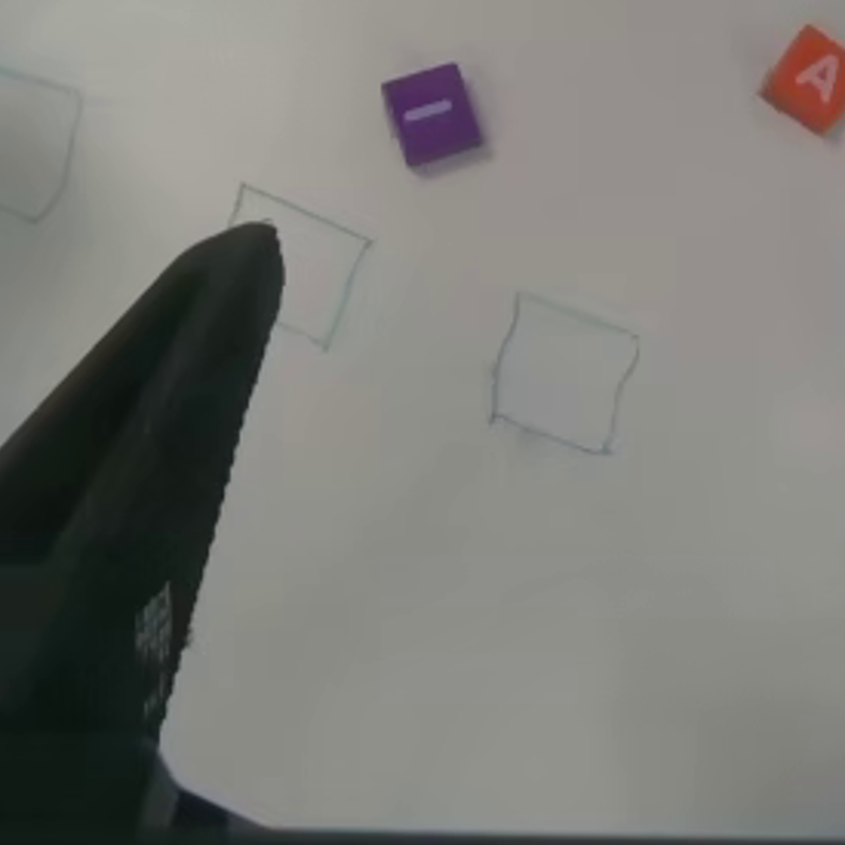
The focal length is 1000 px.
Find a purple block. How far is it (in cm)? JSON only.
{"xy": [437, 127], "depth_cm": 36.6}
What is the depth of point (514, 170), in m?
0.384
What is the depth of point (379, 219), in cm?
37.6
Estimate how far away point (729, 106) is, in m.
0.395
